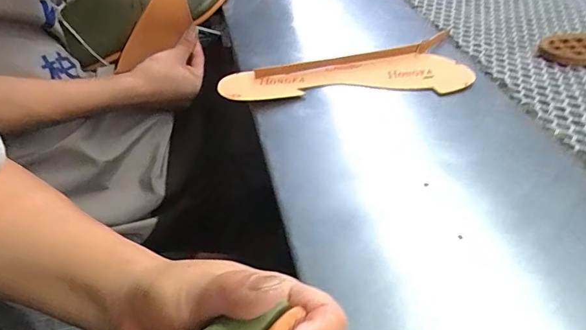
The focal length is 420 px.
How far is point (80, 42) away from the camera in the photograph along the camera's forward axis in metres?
0.581

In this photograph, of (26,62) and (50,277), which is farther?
(26,62)

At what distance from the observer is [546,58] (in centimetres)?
50.4

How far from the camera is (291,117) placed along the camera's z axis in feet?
1.259

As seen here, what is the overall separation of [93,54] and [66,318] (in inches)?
17.50

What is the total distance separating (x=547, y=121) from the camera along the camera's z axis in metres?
0.421

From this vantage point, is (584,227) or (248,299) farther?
(584,227)

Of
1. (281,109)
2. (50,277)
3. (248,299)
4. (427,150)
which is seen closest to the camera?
(248,299)

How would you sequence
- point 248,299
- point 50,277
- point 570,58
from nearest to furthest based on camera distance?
point 248,299 < point 50,277 < point 570,58

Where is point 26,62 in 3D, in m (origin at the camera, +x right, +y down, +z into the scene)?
(-0.331, -0.127, 0.516)

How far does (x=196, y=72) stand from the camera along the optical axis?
0.566 m

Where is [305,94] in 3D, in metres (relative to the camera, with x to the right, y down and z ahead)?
(0.012, -0.068, 0.405)

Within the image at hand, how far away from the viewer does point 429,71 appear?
423 mm

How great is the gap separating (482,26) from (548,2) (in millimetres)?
139

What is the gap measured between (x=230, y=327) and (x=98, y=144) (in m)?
0.420

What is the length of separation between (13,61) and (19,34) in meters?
0.035

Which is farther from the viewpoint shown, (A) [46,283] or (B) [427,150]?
(B) [427,150]

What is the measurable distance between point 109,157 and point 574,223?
0.486m

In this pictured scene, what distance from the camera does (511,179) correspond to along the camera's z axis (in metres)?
0.318

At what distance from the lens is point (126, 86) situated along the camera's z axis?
516mm

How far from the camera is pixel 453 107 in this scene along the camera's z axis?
385 mm

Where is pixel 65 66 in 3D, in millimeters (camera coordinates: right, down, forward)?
(-297, -128, 542)

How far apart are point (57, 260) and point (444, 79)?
35.9cm
